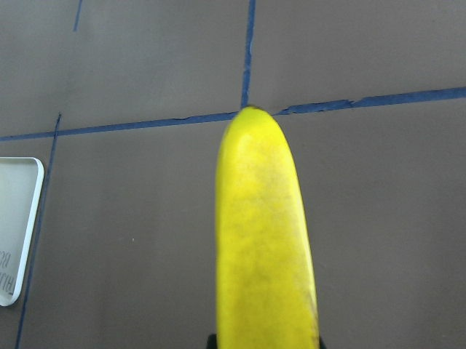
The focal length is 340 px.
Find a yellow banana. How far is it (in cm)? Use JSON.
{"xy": [266, 289], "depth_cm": 11.2}
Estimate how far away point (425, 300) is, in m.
0.285
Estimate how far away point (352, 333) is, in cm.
30.9
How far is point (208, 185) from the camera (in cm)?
42.2
